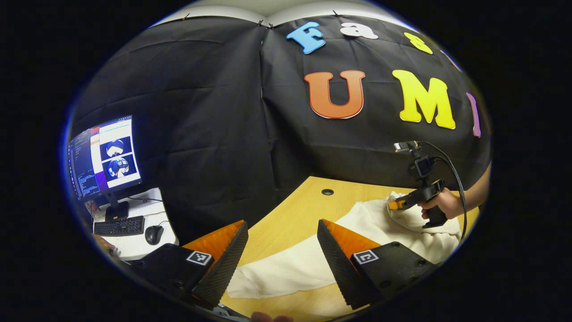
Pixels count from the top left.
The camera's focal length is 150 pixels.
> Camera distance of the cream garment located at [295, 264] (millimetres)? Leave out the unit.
229
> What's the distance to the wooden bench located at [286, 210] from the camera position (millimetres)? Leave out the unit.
440
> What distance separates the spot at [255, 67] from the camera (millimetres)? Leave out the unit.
643
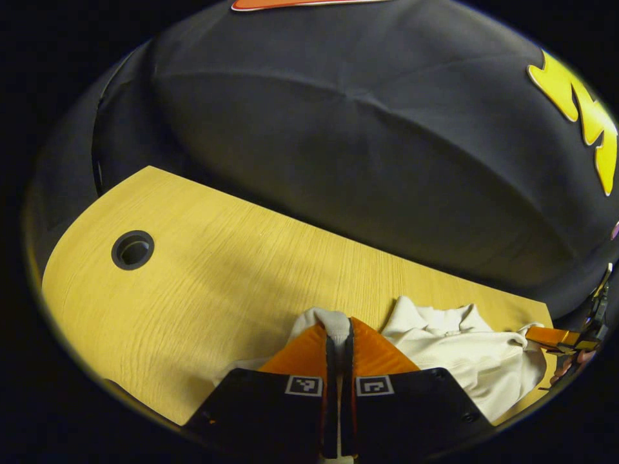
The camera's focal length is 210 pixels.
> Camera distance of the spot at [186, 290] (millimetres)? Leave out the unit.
178
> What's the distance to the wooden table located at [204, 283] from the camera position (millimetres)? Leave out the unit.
190
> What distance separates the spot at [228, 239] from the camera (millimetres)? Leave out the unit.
237
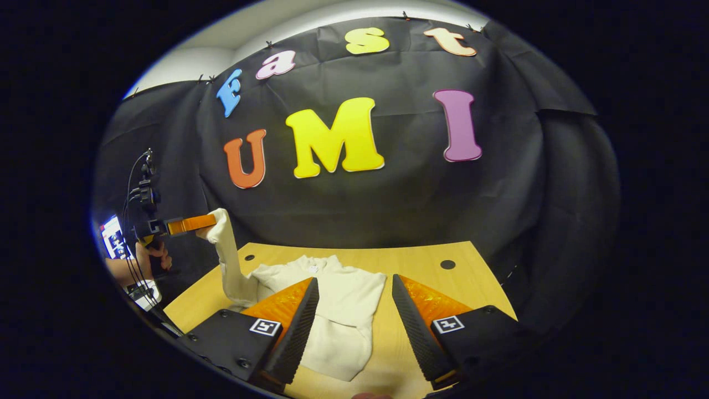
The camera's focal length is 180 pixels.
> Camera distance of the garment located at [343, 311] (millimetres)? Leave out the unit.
393
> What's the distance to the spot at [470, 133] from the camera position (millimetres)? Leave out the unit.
501
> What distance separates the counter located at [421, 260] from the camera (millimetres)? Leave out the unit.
591
